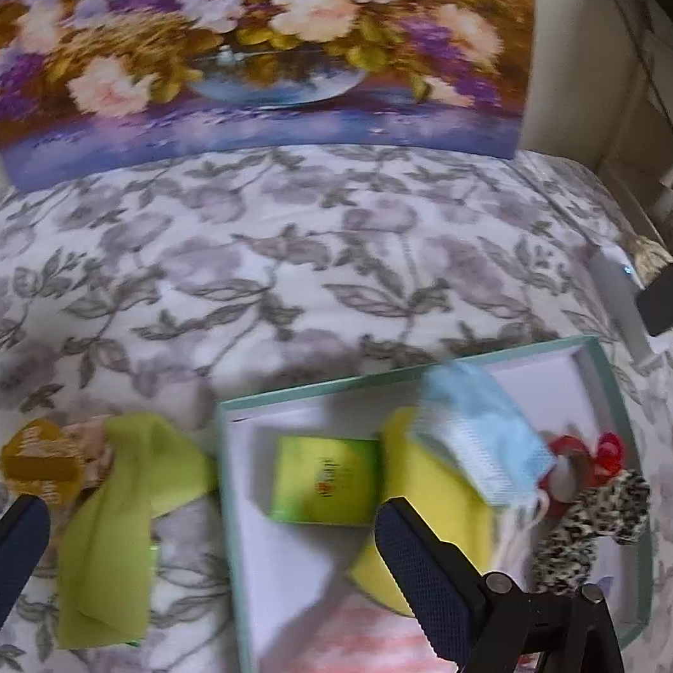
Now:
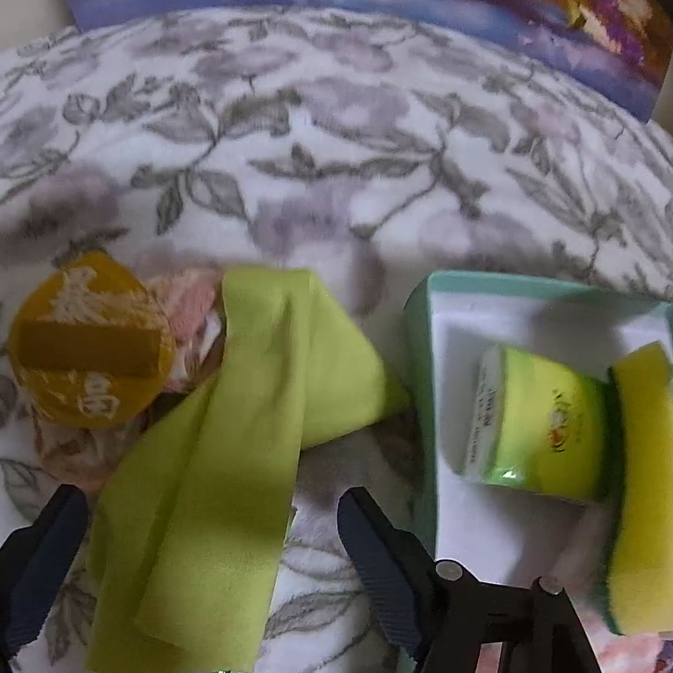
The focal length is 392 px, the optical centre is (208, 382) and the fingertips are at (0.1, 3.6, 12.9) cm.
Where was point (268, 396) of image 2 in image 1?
[130, 490]
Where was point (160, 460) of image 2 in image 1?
[83, 526]
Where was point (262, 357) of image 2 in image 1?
[127, 467]
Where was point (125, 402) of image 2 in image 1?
[64, 494]
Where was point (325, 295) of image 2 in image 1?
[166, 424]
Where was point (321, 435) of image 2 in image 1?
[172, 505]
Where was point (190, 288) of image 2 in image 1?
[95, 429]
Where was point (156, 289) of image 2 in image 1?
[74, 433]
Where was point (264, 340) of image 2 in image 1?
[129, 456]
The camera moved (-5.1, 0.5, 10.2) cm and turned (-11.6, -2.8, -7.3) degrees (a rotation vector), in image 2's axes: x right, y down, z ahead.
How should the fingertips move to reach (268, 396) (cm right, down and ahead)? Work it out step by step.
Match in image 1: (130, 490)
Lens distortion: small
Without the rotation = (130, 490) rotated by (11.6, 2.8, 7.3) degrees = (144, 399)
Disparity in x = 144 - 268 = -124 px
Pixels from centre = 144 - 208 = -64 px
Depth = (focal length * move right - pixels from centre * move ahead) / disparity = (392 * (-5.1) - (-64) * 10.2) / (-124) = (-1999.2 - (-652.8)) / (-124) = -1346.4 / (-124) = 10.9 cm
Right of the camera = (x - centre x) * depth / focal length = (268 - 208) * 10.9 / 392 = 1.7 cm
Down from the camera = (y - centre y) * depth / focal length = (396 - 382) * 10.9 / 392 = 0.4 cm
From the fingertips = (right, down, depth) - fingertips = (1.7, 0.4, 10.9) - (0.1, 3.6, 12.9) = (1.6, -3.2, -2.0) cm
Is that point where the fingertips would close? no
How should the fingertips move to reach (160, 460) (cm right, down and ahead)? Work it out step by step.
Match in image 1: (83, 526)
Lens distortion: too large to triangulate
Depth ≈ 11.3 cm
Right of the camera = (x - centre x) * depth / focal length = (160 - 208) * 11.3 / 392 = -1.4 cm
Down from the camera = (y - centre y) * depth / focal length = (460 - 382) * 11.3 / 392 = 2.2 cm
From the fingertips = (right, down, depth) - fingertips = (-1.4, 2.2, 11.3) - (0.1, 3.6, 12.9) = (-1.5, -1.4, -1.6) cm
Is that point where the fingertips would close? maybe
